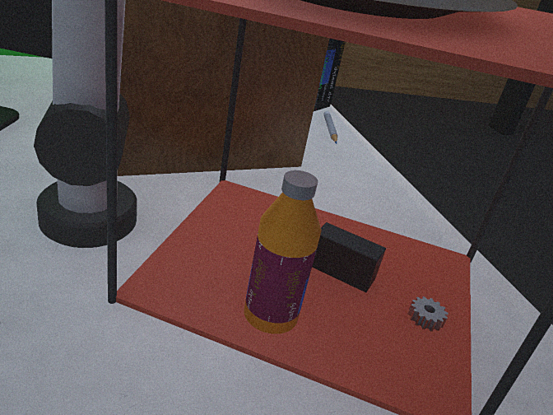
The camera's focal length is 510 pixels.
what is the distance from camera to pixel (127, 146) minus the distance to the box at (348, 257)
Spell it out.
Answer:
One hundred twenty-six millimetres.
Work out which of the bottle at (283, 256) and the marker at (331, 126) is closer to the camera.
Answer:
The bottle.
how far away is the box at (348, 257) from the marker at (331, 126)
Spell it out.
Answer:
Four hundred fifty-nine millimetres.
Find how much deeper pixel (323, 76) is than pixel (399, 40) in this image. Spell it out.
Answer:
Seven hundred twenty millimetres.
